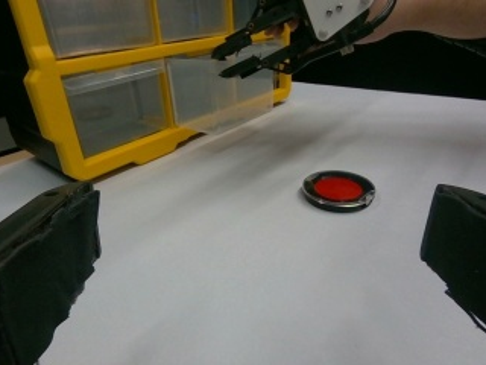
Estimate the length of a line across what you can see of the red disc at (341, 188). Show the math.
Physical span ~ 4.0 cm
Endpoints: (315, 188), (362, 188)
Apparent span = 362 - 315 = 47 px
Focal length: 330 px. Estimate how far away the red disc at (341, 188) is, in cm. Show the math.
Depth = focal length * physical span / apparent span = 330 * 4.0 / 47 = 28.1 cm
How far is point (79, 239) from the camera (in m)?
0.084
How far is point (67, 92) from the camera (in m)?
0.297
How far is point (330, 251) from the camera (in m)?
0.228
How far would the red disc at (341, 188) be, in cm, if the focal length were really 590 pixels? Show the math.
Depth = focal length * physical span / apparent span = 590 * 4.0 / 47 = 50.2 cm
